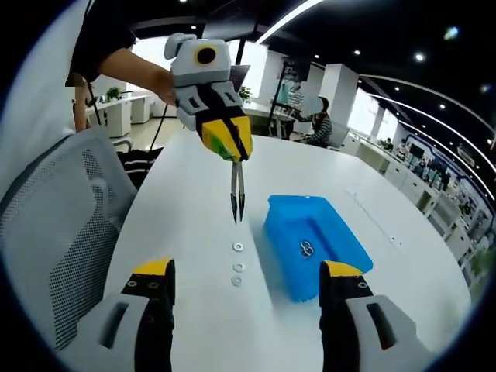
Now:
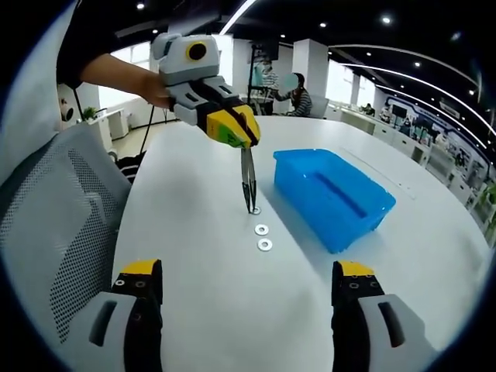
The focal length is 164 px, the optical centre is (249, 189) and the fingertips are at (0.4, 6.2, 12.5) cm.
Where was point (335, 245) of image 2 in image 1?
[300, 294]
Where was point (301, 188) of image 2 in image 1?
[287, 236]
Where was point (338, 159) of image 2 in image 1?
[331, 209]
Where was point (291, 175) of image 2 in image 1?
[280, 221]
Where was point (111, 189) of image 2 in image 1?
[117, 192]
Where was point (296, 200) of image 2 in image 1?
[278, 246]
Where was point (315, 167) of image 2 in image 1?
[307, 214]
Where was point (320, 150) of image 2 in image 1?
[315, 198]
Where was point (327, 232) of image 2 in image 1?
[297, 282]
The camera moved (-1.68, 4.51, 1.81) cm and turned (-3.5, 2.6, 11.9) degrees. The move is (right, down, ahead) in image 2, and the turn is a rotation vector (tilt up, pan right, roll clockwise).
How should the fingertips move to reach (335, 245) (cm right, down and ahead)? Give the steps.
Same point in image 1: (300, 294)
Lens distortion: noticeable, but triangulation still works here
Without the rotation = (300, 294) rotated by (3.5, -2.6, -11.9) degrees = (309, 268)
Shift in x = 309 - 335 = -26 px
Pixels from centre = 309 - 249 = 60 px
Depth = (focal length * move right - pixels from centre * move ahead) / shift = (164 * (-1.68) - 60 * 1.81) / (-26) = (-275.52 - 108.6) / (-26) = -384.12 / (-26) = 14.8 cm
Right of the camera ≈ 9.1 cm
Down from the camera ≈ 5.9 cm
Offset = (right, down, depth) - fingertips = (9.1, 5.9, 14.8) - (0.4, 6.2, 12.5) = (8.7, -0.3, 2.3) cm
Between the fingers? no
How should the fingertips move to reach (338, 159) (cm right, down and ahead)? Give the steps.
Same point in image 1: (331, 209)
Lens distortion: too large to triangulate
Depth by eye ≈ 25.5 cm
Right of the camera ≈ 15.7 cm
Down from the camera ≈ -5.3 cm
Offset = (right, down, depth) - fingertips = (15.7, -5.3, 25.5) - (0.4, 6.2, 12.5) = (15.3, -11.5, 13.0) cm
Between the fingers? no
